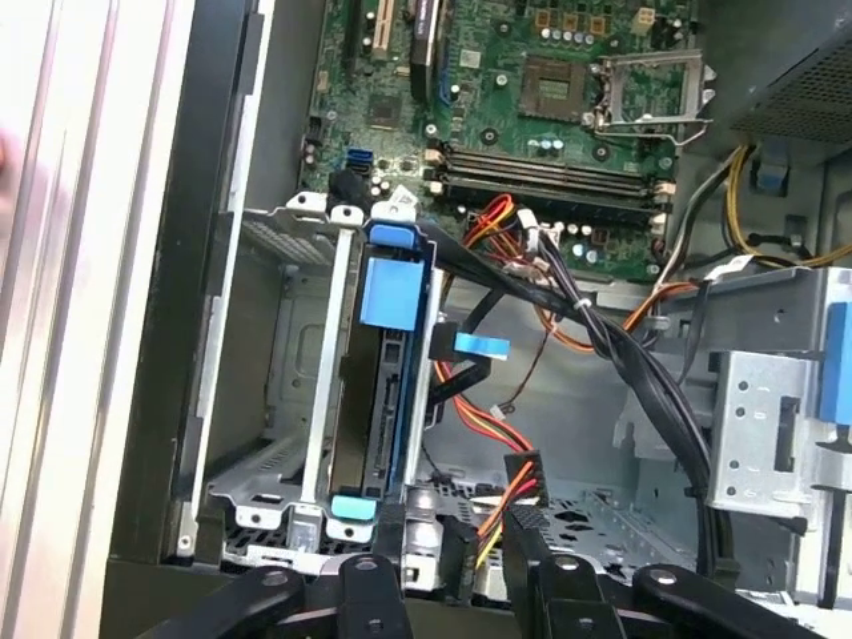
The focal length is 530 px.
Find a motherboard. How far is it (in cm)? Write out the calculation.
Position in the image: (462, 103)
Edges: (314, 91), (676, 143)
Size in pixels = √((676 - 314)² + (143 - 91)²) = 366 px
Real size ≈ 24.2 cm
Distance = focal length × real size / size in pixels = 530 × 24.2 / 366 = 35.0 cm
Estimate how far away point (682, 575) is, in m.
0.110
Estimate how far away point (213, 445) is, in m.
0.248
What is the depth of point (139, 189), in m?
0.367
